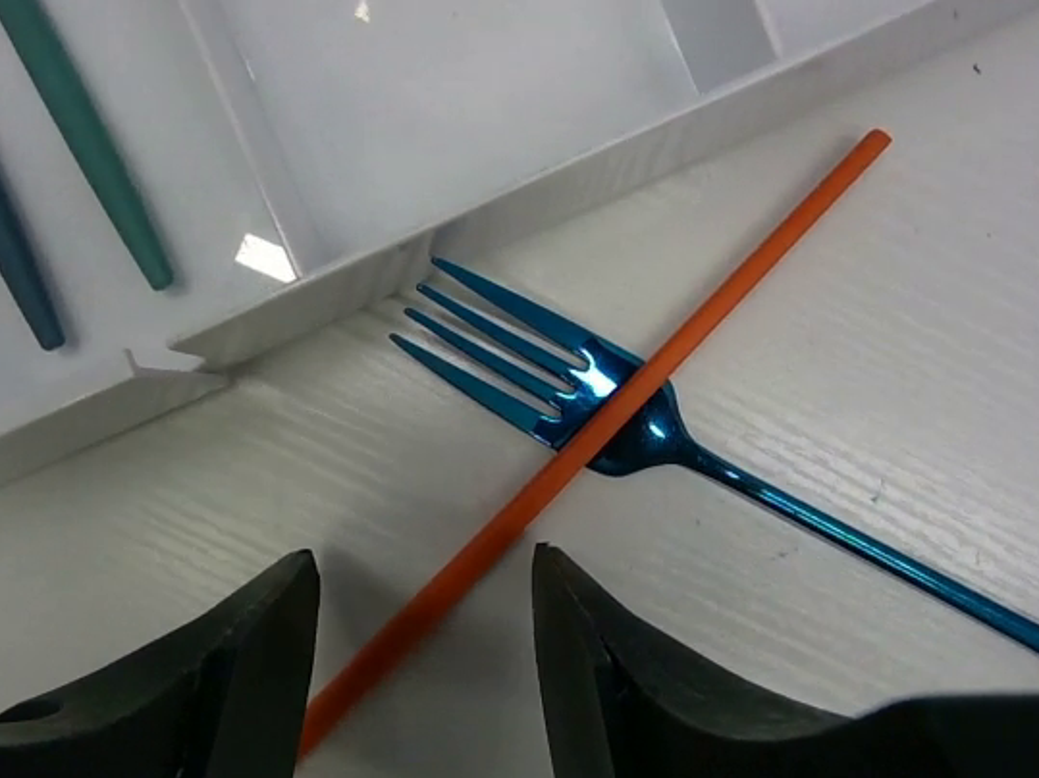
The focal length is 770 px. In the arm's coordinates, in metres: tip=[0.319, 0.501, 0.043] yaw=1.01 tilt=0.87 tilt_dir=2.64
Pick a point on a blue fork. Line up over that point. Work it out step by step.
Blue fork: pixel (602, 395)
Spot straight below the gripper: (428, 561)
Offset right in the picture ≈ 0.035 m
Offset up in the picture ≈ 0.033 m
Picture right, in the arm's axes = (cos(yaw), sin(yaw)) = (cos(1.01), sin(1.01)) = (0.532, 0.847)
Picture up, in the arm's axes = (-sin(yaw), cos(yaw)) = (-0.847, 0.532)
Move = offset right · picture right + offset up · picture up = 0.035 · (0.532, 0.847) + 0.033 · (-0.847, 0.532) = (-0.009, 0.047) m
Target = tip + move = (0.319, 0.501) + (-0.009, 0.047) = (0.310, 0.548) m
Distance to move = √((-0.009)² + 0.047²) = 0.048 m
Already lined up (within 0.02 m)? 0.048 ≥ 0.02, so no
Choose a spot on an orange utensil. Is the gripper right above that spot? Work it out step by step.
Orange utensil: pixel (679, 337)
Spot straight below the gripper: (428, 561)
Offset right in the picture ≈ 0.050 m
Offset up in the picture ≈ 0.043 m
Picture right, in the arm's axes = (cos(yaw), sin(yaw)) = (cos(1.01), sin(1.01)) = (0.532, 0.847)
Picture up, in the arm's axes = (-sin(yaw), cos(yaw)) = (-0.847, 0.532)
Move = offset right · picture right + offset up · picture up = 0.050 · (0.532, 0.847) + 0.043 · (-0.847, 0.532) = (-0.010, 0.065) m
Target = tip + move = (0.319, 0.501) + (-0.010, 0.065) = (0.309, 0.566) m
Distance to move = √((-0.010)² + 0.065²) = 0.066 m
Lined up (within 0.02 m)? 0.066 ≥ 0.02, so no
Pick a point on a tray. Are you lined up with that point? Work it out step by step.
Tray: pixel (640, 158)
Spot straight below the gripper: (428, 561)
Offset right in the picture ≈ 0.040 m
Offset up in the picture ≈ 0.070 m
Picture right, in the arm's axes = (cos(yaw), sin(yaw)) = (cos(1.01), sin(1.01)) = (0.532, 0.847)
Picture up, in the arm's axes = (-sin(yaw), cos(yaw)) = (-0.847, 0.532)
Move = offset right · picture right + offset up · picture up = 0.040 · (0.532, 0.847) + 0.070 · (-0.847, 0.532) = (-0.038, 0.071) m
Target = tip + move = (0.319, 0.501) + (-0.038, 0.071) = (0.281, 0.572) m
Distance to move = √((-0.038)² + 0.071²) = 0.081 m
Lined up (within 0.02 m)? 0.081 ≥ 0.02, so no
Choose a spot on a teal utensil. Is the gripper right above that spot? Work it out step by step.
Teal utensil: pixel (83, 135)
Spot straight below the gripper: (428, 561)
Offset right in the picture ≈ -0.065 m
Offset up in the picture ≈ 0.084 m
Picture right, in the arm's axes = (cos(yaw), sin(yaw)) = (cos(1.01), sin(1.01)) = (0.532, 0.847)
Picture up, in the arm's axes = (-sin(yaw), cos(yaw)) = (-0.847, 0.532)
Move = offset right · picture right + offset up · picture up = -0.065 · (0.532, 0.847) + 0.084 · (-0.847, 0.532) = (-0.106, -0.010) m
Target = tip + move = (0.319, 0.501) + (-0.106, -0.010) = (0.213, 0.491) m
Distance to move = √((-0.106)² + (-0.010)²) = 0.106 m
Lined up (within 0.02 m)? 0.106 ≥ 0.02, so no
